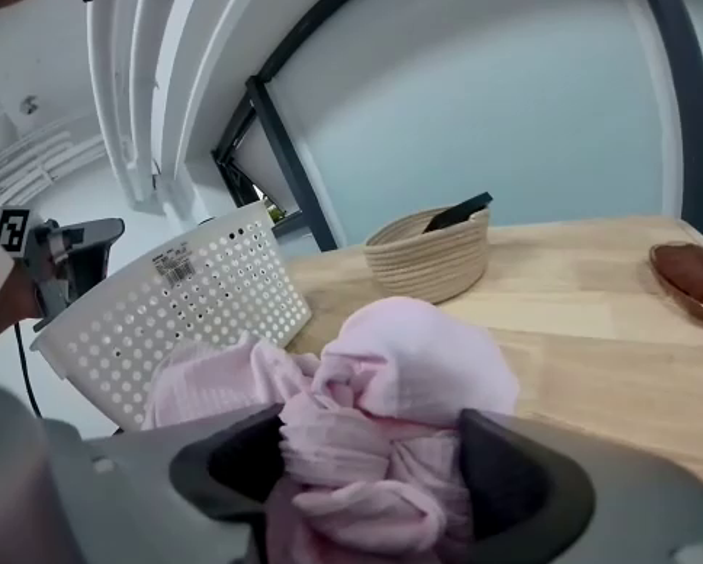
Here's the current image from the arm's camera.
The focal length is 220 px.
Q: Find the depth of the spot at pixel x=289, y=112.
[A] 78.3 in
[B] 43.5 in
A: B
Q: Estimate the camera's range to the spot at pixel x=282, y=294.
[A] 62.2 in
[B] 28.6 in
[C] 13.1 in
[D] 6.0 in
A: C
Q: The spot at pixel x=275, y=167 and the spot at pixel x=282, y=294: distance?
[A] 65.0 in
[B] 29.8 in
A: A
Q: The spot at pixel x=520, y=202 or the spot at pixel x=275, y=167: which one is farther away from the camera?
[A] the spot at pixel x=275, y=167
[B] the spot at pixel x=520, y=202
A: A
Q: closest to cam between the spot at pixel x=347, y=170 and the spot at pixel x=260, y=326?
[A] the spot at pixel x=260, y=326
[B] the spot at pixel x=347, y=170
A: A
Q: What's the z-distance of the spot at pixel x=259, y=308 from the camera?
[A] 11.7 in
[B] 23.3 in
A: A
